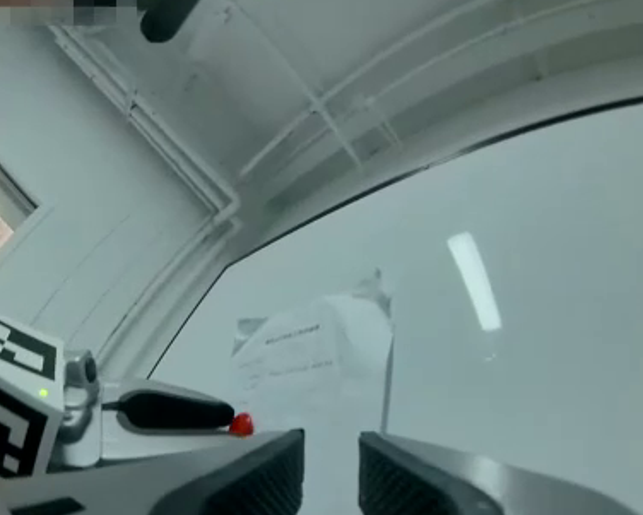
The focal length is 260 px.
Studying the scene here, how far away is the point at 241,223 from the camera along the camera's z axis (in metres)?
2.588

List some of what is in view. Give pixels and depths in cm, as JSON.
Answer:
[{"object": "round red magnet", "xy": [238, 425], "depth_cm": 18.6}]

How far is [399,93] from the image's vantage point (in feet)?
5.427

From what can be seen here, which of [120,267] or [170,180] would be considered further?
[170,180]

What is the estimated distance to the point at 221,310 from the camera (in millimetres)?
499

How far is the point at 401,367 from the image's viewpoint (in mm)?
152

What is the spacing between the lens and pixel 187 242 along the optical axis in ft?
7.402

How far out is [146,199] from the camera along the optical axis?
2.085m

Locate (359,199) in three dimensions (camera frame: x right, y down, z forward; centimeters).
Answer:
(6.3, -9.8, 43.1)

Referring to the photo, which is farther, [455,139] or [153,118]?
[153,118]

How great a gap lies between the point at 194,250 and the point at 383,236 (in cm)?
234.6

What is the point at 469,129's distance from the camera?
1.343m

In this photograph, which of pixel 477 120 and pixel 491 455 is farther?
pixel 477 120

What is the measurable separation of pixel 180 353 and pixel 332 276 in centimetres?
42.1

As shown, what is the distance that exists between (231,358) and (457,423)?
0.952ft

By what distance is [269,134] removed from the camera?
8.513ft

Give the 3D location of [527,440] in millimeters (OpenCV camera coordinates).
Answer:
(92, 77, 76)

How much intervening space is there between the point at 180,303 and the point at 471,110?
2742 mm
